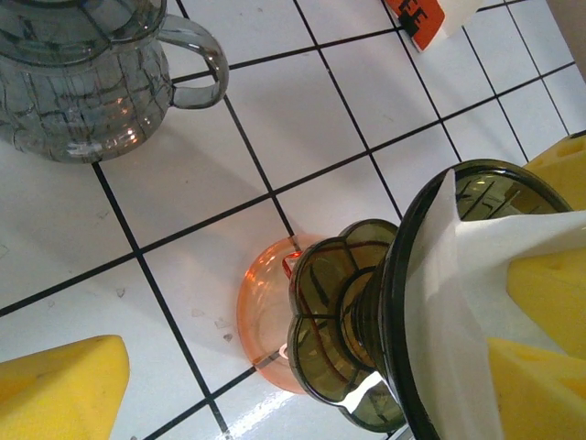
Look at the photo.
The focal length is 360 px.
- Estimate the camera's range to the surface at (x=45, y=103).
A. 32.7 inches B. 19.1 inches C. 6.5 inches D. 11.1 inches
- C
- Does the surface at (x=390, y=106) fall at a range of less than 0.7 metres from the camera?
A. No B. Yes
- B
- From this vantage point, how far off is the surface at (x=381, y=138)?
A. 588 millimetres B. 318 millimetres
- B
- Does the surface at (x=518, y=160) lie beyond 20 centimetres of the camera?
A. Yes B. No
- A
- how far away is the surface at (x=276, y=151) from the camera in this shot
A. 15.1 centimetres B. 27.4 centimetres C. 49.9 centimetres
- B
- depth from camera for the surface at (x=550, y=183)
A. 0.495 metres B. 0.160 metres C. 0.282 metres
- B
